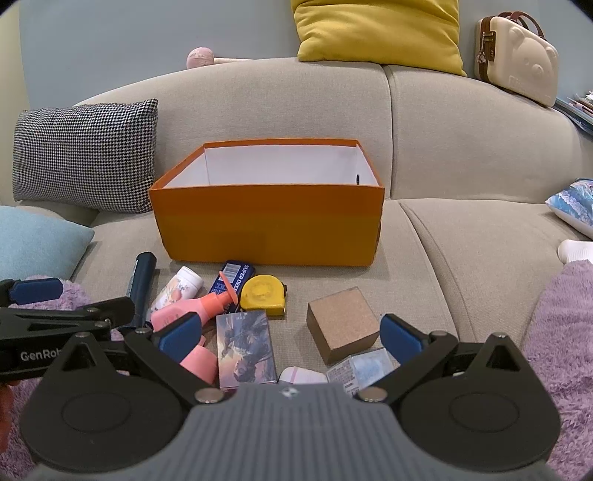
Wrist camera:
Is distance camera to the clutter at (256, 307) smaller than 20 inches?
yes
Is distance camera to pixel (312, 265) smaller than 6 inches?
no
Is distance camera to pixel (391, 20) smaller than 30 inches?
yes
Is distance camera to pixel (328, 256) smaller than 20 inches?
yes
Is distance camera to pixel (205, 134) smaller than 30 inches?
yes
